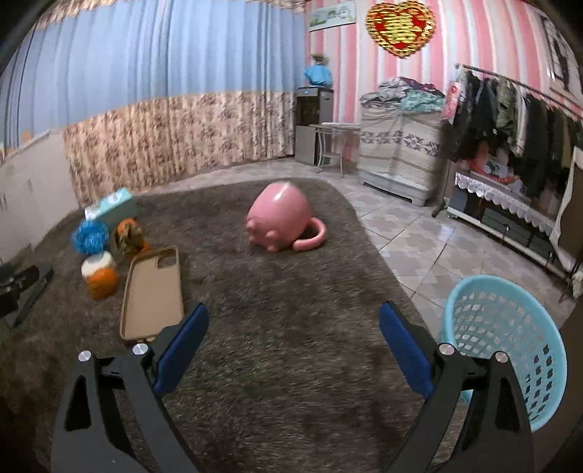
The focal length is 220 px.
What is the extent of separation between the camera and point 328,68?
2.245 metres

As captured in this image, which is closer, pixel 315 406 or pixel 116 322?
pixel 315 406

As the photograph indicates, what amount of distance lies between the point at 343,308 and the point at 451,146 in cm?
172.8

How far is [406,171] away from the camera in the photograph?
1.697 meters

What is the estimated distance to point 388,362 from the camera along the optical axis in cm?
15.3

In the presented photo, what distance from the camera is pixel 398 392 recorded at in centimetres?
12.9

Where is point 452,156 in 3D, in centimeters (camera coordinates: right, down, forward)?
(119.1, -61.0, 128.3)

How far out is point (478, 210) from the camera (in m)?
1.357

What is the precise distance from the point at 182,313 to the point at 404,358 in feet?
0.649

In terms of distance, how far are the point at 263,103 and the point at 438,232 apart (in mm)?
2376

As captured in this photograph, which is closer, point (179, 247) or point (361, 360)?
point (361, 360)

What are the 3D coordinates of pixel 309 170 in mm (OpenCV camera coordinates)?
(193, -777, 2489)

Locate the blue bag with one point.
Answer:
[89,237]

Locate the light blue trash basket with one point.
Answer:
[510, 349]

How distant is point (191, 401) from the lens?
0.125m

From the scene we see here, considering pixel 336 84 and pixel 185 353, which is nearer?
pixel 185 353

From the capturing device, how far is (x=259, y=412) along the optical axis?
124mm

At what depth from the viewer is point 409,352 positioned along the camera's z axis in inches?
2.84

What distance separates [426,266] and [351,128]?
1605mm
